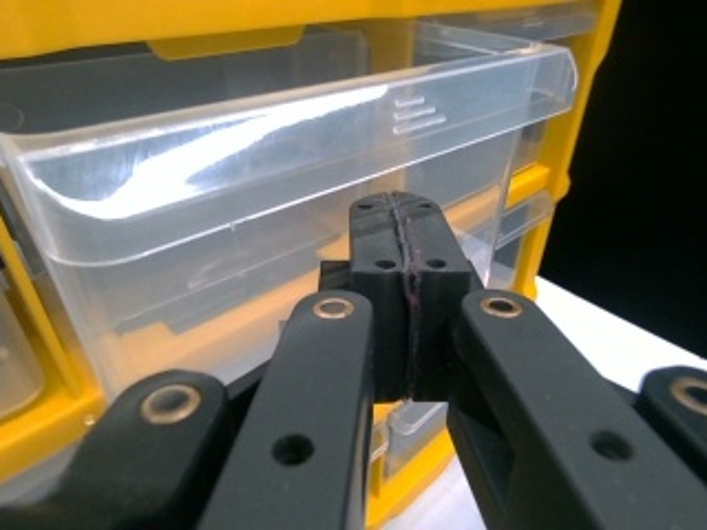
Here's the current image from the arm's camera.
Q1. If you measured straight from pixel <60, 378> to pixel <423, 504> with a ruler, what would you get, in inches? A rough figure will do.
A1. 11 inches

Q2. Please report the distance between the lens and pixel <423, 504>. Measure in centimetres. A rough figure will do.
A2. 33 centimetres

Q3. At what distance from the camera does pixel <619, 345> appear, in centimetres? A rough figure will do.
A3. 45 centimetres

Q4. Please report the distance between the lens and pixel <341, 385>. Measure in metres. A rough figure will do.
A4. 0.06 metres

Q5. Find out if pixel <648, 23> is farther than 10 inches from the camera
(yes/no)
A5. Yes

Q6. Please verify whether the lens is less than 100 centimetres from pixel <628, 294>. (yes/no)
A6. Yes

